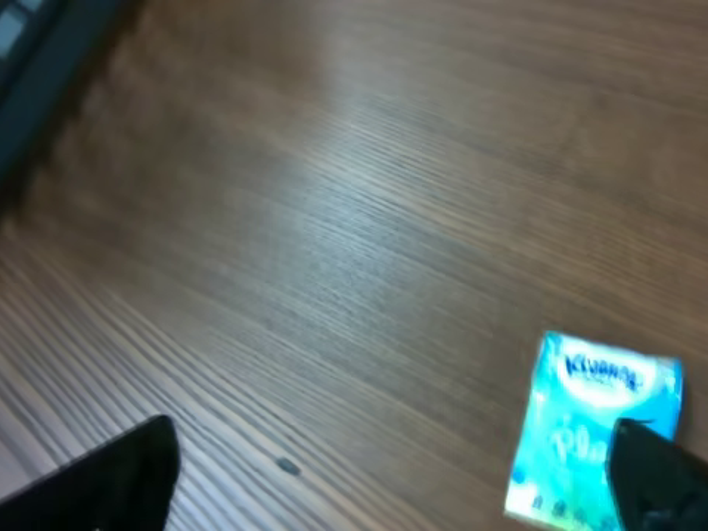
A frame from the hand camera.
Going 10 cm along the direction the fingers point: short of the teal packet still? Return a boolean.
Answer:
false
The teal packet on the left side of the tool? Return a boolean.
Answer:
false
